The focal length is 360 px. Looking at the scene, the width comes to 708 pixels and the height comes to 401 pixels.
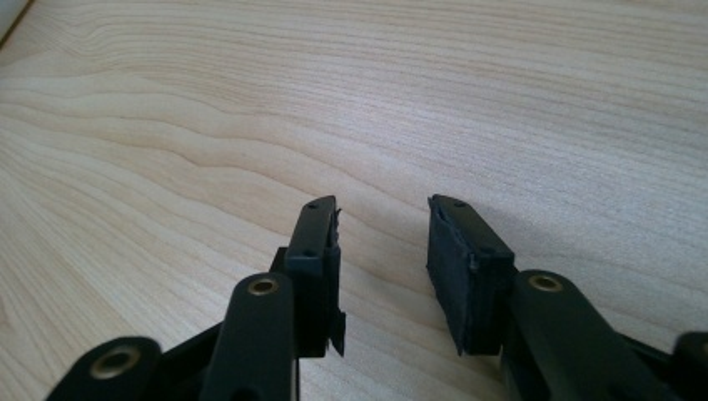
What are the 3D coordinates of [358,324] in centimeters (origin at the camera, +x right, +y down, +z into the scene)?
(0.1, 3.9, 11.4)

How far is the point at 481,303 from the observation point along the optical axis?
0.070 metres

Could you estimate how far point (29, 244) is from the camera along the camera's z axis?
0.185 m

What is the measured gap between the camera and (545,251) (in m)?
0.102

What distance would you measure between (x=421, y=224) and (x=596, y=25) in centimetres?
8.8

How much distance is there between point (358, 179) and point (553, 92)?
7.0 cm

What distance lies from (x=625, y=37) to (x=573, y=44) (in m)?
0.014

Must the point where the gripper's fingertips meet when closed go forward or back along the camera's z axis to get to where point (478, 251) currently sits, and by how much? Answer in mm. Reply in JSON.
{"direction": "back", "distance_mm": 44}

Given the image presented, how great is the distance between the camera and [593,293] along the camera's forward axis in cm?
9.5

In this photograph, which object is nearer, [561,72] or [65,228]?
[561,72]

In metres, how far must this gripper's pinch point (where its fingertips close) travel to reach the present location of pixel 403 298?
0.024

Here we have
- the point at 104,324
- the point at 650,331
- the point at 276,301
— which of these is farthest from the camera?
the point at 104,324

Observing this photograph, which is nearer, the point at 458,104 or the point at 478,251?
the point at 478,251

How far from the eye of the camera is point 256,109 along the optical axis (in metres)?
0.161

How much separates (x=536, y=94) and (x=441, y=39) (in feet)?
0.141

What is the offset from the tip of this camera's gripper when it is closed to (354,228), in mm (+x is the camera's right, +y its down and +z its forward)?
(-8, 3, 13)

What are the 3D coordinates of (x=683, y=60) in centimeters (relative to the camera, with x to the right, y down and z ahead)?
(9.7, -4.1, 10.6)

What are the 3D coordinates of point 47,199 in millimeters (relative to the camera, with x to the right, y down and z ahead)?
(-164, 0, 193)

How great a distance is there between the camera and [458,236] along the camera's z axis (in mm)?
76

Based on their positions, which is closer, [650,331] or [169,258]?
[650,331]

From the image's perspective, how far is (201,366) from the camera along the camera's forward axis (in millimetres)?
65

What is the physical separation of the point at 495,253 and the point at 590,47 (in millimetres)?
92

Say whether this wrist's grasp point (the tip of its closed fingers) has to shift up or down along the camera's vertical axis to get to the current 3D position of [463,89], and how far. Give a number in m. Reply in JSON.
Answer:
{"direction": "up", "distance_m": 0.046}

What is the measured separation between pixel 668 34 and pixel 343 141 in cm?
10.8

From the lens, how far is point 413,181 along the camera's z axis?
123mm

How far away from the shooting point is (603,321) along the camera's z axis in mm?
58

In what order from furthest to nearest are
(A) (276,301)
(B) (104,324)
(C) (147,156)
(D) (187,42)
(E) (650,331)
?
(D) (187,42)
(C) (147,156)
(B) (104,324)
(E) (650,331)
(A) (276,301)
